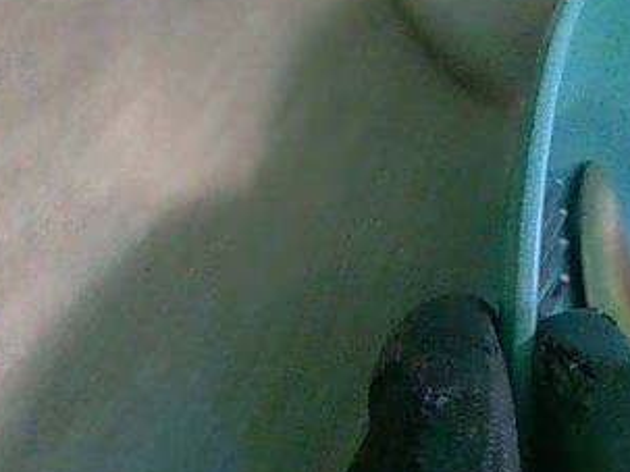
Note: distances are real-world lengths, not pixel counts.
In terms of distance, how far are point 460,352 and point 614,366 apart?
0.014 metres

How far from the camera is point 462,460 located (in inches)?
2.58

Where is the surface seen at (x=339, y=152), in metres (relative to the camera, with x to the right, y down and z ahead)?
(0.006, -0.019, 0.202)

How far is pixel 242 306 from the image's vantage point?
16.6 cm

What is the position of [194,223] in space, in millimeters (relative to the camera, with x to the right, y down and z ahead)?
(-22, -2, 166)

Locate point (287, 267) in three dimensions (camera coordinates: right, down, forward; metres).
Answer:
(-0.005, 0.007, 0.178)

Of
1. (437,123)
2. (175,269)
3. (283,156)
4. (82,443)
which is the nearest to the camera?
(82,443)

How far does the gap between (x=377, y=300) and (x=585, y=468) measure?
128 millimetres

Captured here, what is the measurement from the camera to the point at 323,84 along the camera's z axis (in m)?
0.206

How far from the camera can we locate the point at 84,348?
0.142 meters

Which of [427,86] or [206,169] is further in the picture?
[427,86]

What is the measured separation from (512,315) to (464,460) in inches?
0.98

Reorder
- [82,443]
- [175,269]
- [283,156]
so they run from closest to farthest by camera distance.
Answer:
[82,443]
[175,269]
[283,156]

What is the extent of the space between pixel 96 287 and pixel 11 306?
0.015 m

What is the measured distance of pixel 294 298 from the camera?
0.176 meters

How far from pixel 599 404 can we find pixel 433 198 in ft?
0.506

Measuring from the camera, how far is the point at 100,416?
0.457ft

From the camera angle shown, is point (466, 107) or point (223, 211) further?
point (466, 107)

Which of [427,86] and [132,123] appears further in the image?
[427,86]

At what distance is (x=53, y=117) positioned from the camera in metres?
0.152

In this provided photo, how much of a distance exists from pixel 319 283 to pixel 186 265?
0.033m

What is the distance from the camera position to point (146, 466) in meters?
0.141

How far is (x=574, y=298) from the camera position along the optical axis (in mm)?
177
